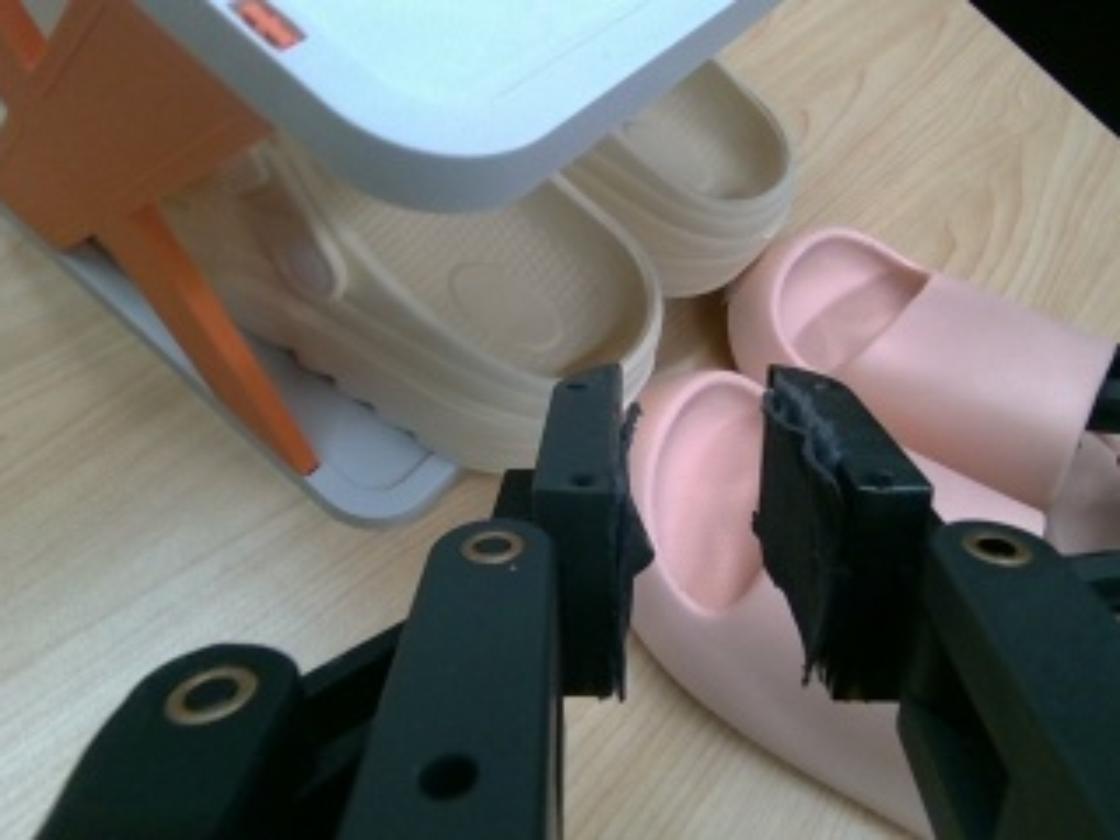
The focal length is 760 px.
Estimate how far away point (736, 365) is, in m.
0.323
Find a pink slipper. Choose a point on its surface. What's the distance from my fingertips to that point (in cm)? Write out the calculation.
Where the fingertips would meet: at (684, 470), depth ≈ 11.4 cm
Pink slipper: at (971, 376), depth ≈ 26.8 cm
Ahead = object depth - fingertip depth = 26.8 - 11.4 = 15.4 cm
Right of the fingertips ≈ 11.5 cm
Down from the fingertips ≈ -2.3 cm
Total distance = √(ahead² + right² + down²) = √(15.4² + 11.5² + (-2.3)²) = 19.4 cm
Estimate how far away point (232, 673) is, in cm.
6.1
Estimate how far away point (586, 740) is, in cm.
24.0
